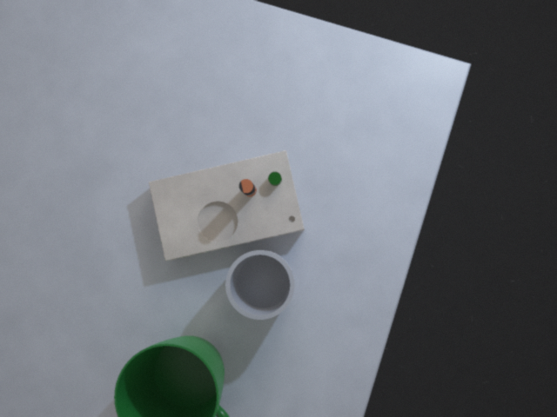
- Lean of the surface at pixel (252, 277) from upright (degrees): 90
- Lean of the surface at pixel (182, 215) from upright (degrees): 90
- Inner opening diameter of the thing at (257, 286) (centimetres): 5.8
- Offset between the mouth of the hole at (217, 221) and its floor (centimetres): 0.5
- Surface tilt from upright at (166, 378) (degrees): 90
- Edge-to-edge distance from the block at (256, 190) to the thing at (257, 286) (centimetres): 1.1
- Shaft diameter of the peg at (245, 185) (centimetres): 1.4
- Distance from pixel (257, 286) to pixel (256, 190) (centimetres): 10.0
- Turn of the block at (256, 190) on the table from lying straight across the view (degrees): 13
